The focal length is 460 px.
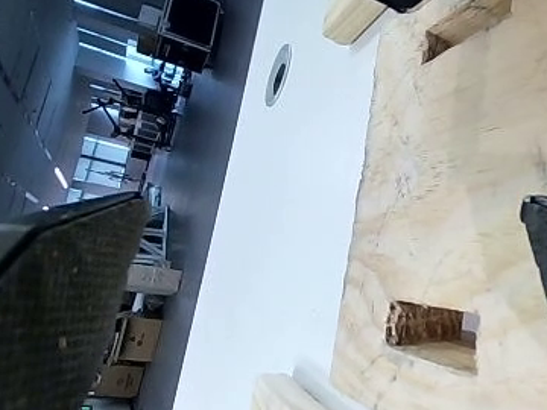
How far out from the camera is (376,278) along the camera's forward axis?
0.160 m

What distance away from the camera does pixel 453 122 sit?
0.135 m

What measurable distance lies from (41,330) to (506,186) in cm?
10.1

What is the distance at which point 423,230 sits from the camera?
140 millimetres

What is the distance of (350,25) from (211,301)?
0.958 feet

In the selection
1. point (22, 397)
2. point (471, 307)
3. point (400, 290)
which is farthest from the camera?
point (400, 290)

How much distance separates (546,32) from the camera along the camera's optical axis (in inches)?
4.18

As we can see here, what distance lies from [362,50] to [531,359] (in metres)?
0.204

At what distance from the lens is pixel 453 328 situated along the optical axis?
12.6 centimetres

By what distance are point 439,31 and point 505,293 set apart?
0.097m

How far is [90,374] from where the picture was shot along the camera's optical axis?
83 millimetres

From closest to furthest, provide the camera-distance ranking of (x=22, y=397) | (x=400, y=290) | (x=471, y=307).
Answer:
(x=22, y=397), (x=471, y=307), (x=400, y=290)

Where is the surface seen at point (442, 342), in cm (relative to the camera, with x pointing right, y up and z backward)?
(5.0, -4.1, -13.2)

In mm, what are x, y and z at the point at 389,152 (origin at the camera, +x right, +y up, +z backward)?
(44, 20, -168)

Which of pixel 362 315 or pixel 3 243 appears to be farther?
pixel 362 315

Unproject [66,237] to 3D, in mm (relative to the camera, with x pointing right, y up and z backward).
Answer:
(-30, -5, -75)

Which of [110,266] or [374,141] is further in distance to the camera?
[374,141]

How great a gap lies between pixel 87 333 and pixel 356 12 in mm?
208

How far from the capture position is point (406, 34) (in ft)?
0.563

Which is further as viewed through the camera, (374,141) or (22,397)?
(374,141)

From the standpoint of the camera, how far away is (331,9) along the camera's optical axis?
25.0 cm

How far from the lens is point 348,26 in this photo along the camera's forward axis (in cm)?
24.7

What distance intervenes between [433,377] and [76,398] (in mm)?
87
